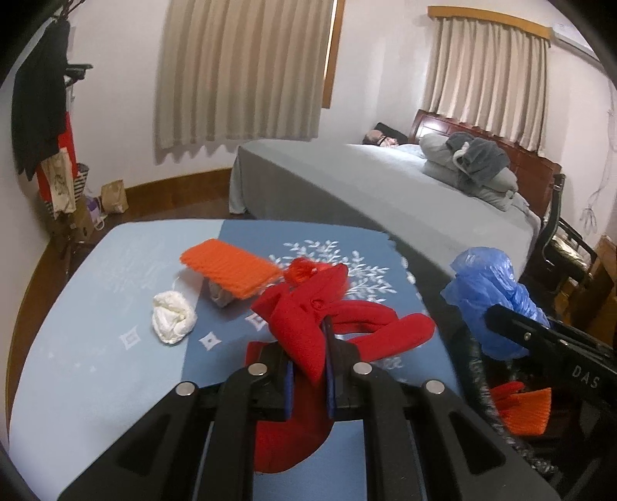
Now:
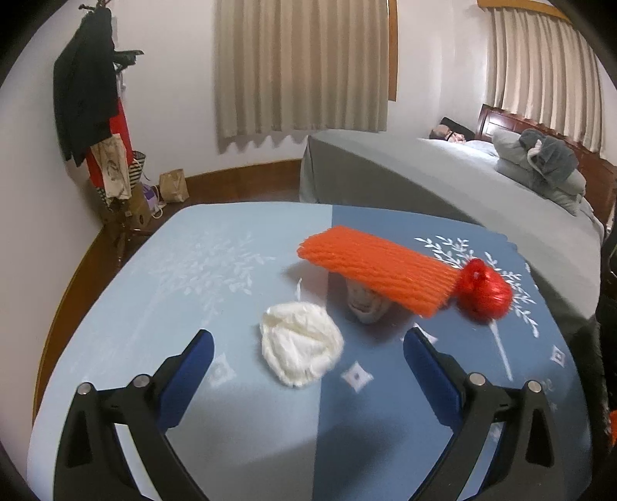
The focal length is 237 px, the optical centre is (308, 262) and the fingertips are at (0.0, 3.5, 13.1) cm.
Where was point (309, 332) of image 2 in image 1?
[170, 307]
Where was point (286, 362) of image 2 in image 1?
[160, 327]
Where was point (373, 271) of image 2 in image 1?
[214, 270]
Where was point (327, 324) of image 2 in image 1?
[181, 302]
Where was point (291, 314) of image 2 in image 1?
[163, 297]
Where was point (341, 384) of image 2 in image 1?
[199, 345]
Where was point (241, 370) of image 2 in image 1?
[143, 337]
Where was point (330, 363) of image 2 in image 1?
[185, 327]
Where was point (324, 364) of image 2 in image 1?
[181, 327]
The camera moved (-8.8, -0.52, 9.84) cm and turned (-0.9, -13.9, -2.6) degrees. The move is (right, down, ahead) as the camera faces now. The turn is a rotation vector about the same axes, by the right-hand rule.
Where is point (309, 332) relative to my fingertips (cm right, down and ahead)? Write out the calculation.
Same point in image 1: (170, 307)
Lens distortion: too large to triangulate
Estimated depth: about 14.1 cm
Right of the camera = (x - centre x) * depth / focal length = (309 - 308) * 14.1 / 237 = 0.1 cm
Down from the camera = (y - centre y) * depth / focal length = (332 - 262) * 14.1 / 237 = 4.2 cm
From the fingertips = (right, down, depth) - fingertips = (0.1, 4.2, 14.1) - (0.0, 3.5, 13.1) = (0.1, 0.7, 1.0) cm
Between the fingers? maybe
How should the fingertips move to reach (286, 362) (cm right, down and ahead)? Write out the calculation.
Same point in image 1: (160, 327)
Lens distortion: too large to triangulate
Estimated depth: about 13.8 cm
Right of the camera: about -1.3 cm
Down from the camera: about 6.3 cm
From the fingertips = (right, down, depth) - fingertips = (-1.3, 6.3, 13.8) - (0.0, 3.5, 13.1) = (-1.3, 2.8, 0.7) cm
Between the fingers? no
